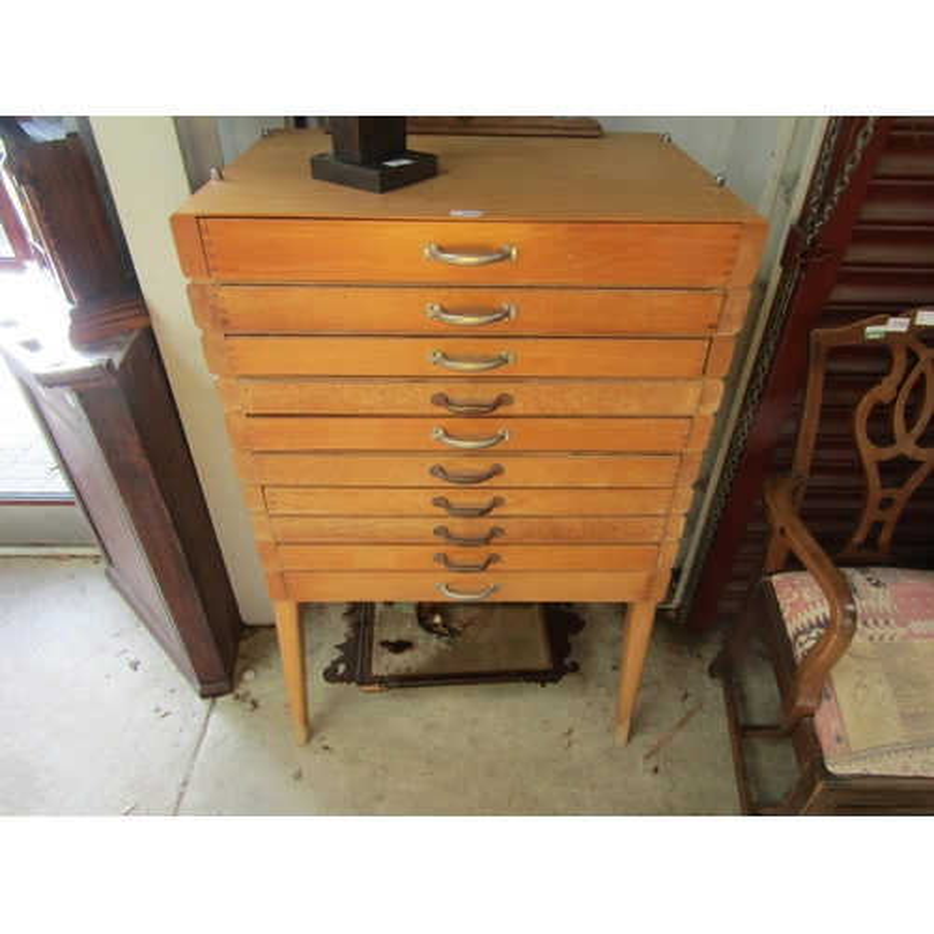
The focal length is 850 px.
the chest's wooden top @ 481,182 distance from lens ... 39.4 inches
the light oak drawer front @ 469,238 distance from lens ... 36.1 inches
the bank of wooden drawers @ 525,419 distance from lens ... 41.2 inches
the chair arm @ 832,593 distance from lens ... 42.2 inches
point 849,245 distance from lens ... 46.4 inches
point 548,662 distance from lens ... 59.0 inches
